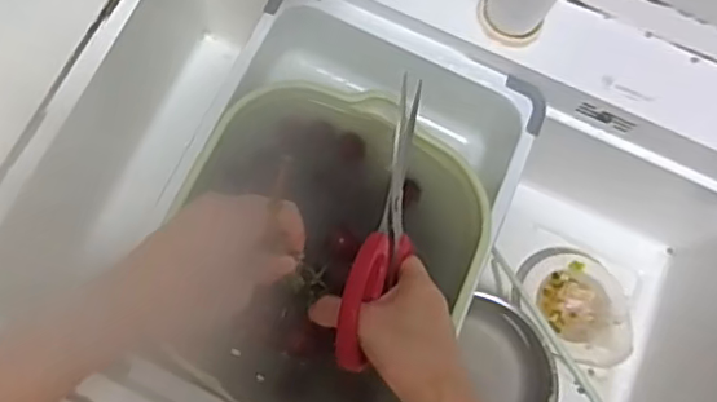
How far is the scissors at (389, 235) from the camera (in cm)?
48.4
